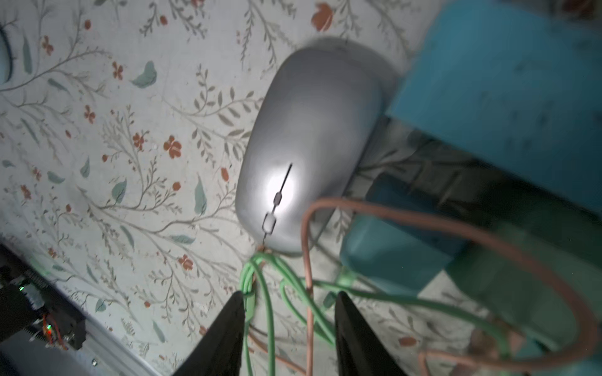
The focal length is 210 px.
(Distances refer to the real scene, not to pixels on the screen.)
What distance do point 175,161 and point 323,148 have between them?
0.401 ft

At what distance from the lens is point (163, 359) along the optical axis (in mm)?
246

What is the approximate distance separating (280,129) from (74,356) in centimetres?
49.5

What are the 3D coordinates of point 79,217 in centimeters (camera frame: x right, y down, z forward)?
(-23.3, 3.4, 23.1)

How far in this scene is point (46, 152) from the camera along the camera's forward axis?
22.1 centimetres

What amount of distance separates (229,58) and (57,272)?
0.370 meters

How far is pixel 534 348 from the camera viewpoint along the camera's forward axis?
10.2 cm

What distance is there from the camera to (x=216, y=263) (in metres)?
0.176

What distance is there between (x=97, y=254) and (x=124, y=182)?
11.3cm

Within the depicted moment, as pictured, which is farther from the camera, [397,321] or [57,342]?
[57,342]

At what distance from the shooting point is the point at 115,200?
0.201 m

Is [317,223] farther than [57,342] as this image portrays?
No

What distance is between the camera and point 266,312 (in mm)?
170

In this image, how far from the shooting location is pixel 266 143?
10.6 cm

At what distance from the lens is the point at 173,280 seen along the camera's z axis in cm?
20.1

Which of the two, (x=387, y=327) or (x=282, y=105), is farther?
(x=387, y=327)

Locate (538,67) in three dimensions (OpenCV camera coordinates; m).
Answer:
(0.056, -0.025, 0.048)
